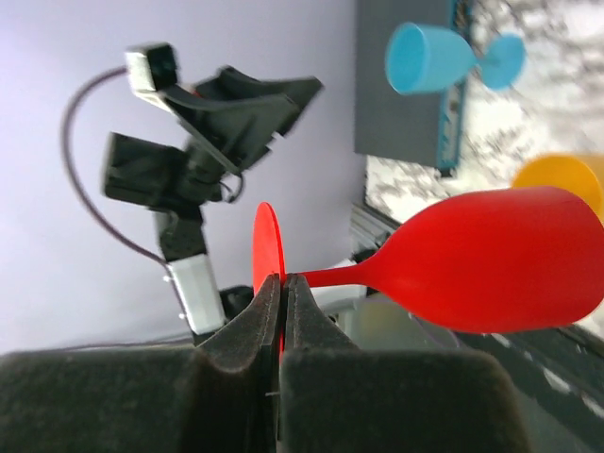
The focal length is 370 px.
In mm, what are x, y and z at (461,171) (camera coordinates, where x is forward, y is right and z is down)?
(628, 266, -99)

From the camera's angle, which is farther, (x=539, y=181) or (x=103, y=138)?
(x=103, y=138)

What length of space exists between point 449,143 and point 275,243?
1.790ft

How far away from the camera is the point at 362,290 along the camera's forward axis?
70.9 cm

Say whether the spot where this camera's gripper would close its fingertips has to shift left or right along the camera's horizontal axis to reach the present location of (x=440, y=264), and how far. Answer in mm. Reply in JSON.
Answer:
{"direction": "right", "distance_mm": 68}

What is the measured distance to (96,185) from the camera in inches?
29.50

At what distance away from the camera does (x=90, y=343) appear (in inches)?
33.95

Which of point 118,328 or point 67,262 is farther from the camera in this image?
point 118,328

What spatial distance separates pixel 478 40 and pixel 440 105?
0.107 m

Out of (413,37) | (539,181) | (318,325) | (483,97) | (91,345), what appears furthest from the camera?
(91,345)

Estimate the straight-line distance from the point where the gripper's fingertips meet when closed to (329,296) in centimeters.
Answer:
56.3

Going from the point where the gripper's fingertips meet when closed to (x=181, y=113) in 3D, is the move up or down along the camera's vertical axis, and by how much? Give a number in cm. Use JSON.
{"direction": "up", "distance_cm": 12.5}

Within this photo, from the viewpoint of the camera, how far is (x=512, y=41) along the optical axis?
1.652ft

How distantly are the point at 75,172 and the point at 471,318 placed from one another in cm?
78.3

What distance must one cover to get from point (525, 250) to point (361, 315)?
87.2 cm

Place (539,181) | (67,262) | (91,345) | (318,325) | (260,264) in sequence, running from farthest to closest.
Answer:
(91,345) > (67,262) > (539,181) > (260,264) > (318,325)

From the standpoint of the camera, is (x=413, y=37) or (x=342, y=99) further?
(x=342, y=99)

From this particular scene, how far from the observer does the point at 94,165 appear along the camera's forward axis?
734 millimetres

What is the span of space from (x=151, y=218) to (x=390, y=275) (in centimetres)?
73.9

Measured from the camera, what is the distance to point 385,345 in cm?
91.7

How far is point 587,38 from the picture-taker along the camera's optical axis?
0.421m

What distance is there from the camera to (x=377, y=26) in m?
0.723

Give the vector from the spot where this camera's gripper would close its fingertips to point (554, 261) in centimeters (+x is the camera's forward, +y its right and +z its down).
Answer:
(2.2, 12.2, -0.4)

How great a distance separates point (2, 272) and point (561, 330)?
3.272 feet

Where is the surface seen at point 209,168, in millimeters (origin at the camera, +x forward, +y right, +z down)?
(404, -105, -66)

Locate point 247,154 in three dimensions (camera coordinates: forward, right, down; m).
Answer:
(0.348, -0.054, -0.070)

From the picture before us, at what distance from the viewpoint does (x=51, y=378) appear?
32 millimetres
